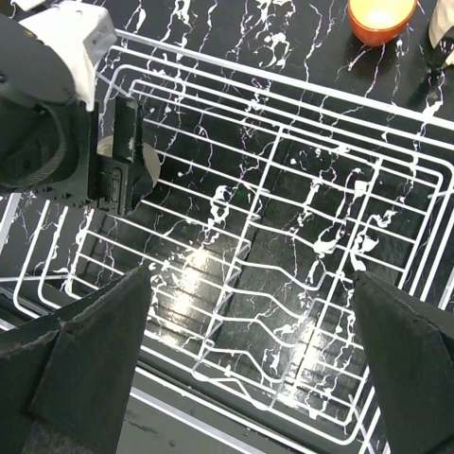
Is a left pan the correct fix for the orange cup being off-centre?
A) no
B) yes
A) no

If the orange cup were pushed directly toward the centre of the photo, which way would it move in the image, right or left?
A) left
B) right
A) left

